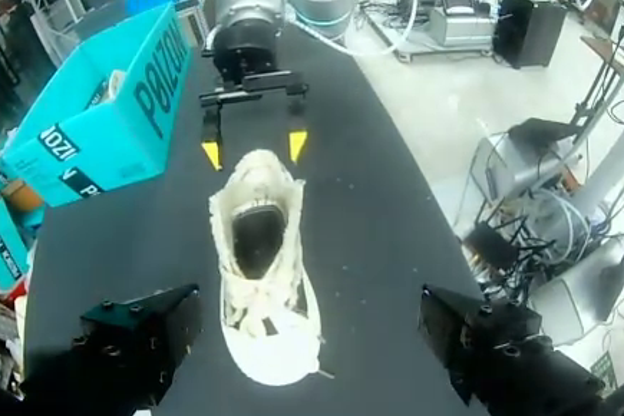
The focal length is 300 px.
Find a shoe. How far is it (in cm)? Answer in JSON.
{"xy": [261, 281], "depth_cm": 23.7}
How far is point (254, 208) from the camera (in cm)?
28.5
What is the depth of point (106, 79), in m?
0.651
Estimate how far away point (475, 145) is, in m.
1.279
